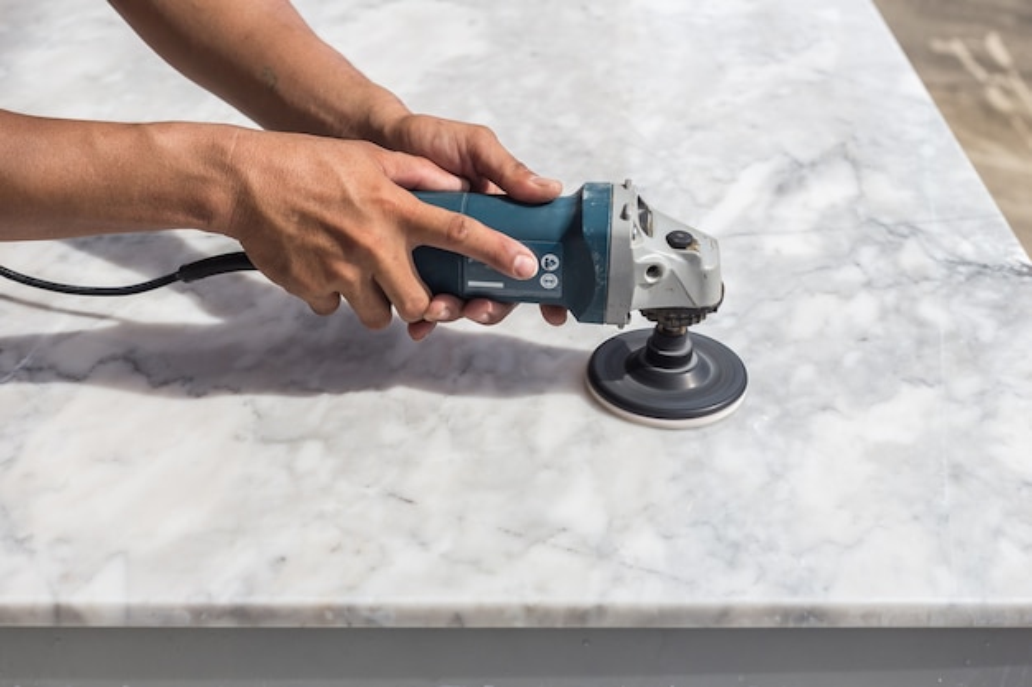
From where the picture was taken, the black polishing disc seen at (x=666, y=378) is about 1.188 meters away.
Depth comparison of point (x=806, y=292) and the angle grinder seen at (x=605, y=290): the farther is point (x=806, y=292).
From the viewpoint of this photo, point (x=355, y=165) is 1.137 meters away.
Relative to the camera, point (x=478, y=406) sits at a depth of 1.198 meters.
